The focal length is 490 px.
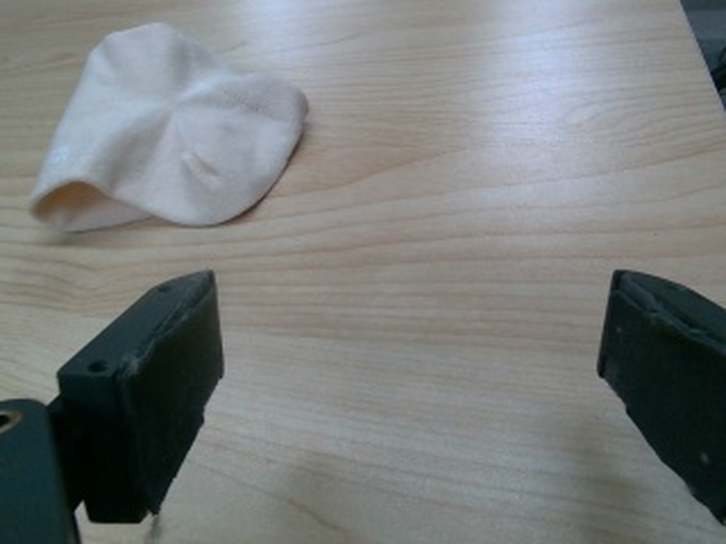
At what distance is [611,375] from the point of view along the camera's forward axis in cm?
8.9

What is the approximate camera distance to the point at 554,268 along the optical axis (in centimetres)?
14.2

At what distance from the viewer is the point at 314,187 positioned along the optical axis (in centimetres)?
18.3

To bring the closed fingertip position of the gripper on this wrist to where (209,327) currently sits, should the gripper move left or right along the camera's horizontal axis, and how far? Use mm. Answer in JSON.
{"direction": "left", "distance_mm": 38}

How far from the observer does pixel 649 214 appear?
148 mm

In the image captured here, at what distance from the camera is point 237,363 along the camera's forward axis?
0.14m

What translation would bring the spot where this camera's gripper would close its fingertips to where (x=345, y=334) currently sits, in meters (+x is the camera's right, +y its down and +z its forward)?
(-0.015, 0.009, 0.028)

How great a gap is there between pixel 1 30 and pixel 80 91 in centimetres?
23.2

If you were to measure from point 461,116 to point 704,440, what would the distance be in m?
0.15

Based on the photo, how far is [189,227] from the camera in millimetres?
182

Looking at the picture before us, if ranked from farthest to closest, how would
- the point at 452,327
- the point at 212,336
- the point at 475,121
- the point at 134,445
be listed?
1. the point at 475,121
2. the point at 452,327
3. the point at 212,336
4. the point at 134,445

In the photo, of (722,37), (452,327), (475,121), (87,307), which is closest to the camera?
(452,327)

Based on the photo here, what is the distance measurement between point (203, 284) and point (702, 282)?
0.418 feet

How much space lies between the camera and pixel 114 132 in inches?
7.05

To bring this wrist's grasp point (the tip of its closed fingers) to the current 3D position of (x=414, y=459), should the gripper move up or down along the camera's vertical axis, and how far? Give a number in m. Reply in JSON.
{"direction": "down", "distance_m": 0.036}

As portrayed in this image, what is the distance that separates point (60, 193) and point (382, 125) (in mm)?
123

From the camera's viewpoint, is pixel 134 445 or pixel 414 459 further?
pixel 414 459

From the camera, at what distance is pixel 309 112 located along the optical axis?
8.50 inches

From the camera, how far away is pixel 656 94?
183 millimetres

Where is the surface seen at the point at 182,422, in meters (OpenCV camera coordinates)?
(-0.029, 0.024, 0.078)

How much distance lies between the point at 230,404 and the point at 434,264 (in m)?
0.07

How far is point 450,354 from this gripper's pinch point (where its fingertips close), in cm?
2.6

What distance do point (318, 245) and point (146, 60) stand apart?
0.365 ft

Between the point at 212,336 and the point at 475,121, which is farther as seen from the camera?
the point at 475,121

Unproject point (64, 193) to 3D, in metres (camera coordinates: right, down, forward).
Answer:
(-0.107, -0.028, 0.178)

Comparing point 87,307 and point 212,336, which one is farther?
point 87,307

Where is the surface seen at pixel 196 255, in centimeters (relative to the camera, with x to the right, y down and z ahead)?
(-5.8, -0.6, 17.1)
